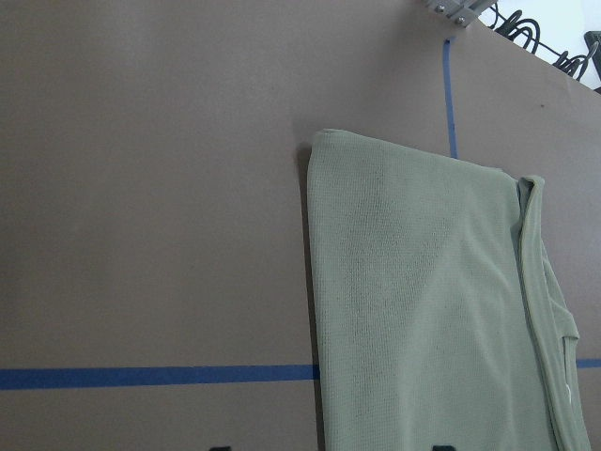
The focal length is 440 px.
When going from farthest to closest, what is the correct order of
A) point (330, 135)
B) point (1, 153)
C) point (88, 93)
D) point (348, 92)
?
point (348, 92) > point (330, 135) > point (88, 93) > point (1, 153)

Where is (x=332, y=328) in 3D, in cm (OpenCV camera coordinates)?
(2.3, 7.3, 31.9)

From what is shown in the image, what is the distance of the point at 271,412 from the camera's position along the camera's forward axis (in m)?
0.281

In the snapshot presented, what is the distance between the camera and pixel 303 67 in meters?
0.363

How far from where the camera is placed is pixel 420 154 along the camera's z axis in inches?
16.31

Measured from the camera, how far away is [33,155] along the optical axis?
24.2 cm

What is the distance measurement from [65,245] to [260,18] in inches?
9.10

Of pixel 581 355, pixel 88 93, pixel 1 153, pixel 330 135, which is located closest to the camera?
pixel 1 153

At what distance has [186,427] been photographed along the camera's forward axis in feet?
0.826

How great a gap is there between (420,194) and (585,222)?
0.300 metres

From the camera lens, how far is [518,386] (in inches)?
16.19

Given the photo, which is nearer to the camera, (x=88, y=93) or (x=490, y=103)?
(x=88, y=93)

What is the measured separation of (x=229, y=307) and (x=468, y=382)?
228 mm

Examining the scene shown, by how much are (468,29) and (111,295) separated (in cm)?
48.6

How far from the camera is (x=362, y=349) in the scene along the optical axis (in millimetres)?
327

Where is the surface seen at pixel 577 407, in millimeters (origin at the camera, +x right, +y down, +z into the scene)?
(292, 189, 457)

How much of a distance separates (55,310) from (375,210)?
0.797ft

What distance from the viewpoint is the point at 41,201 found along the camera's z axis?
0.238 m

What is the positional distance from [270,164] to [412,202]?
0.472 ft

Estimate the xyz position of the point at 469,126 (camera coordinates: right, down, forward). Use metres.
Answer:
(0.180, -0.109, 0.469)

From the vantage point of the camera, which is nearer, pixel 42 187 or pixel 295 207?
pixel 42 187

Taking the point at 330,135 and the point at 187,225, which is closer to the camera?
the point at 187,225

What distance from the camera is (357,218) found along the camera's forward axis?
0.356 m
